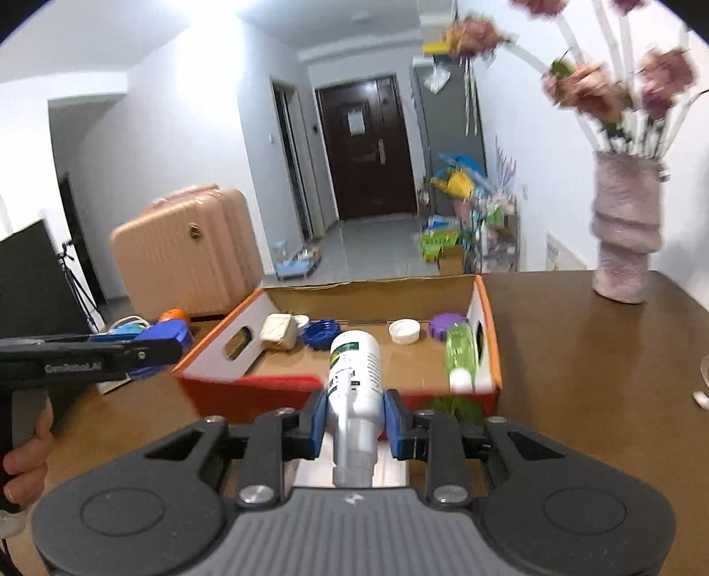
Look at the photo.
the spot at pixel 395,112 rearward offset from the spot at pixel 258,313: 3453 millimetres
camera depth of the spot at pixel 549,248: 1279 millimetres
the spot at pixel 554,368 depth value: 331 millimetres
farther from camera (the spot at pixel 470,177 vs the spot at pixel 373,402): the spot at pixel 470,177
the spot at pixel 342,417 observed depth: 132 millimetres
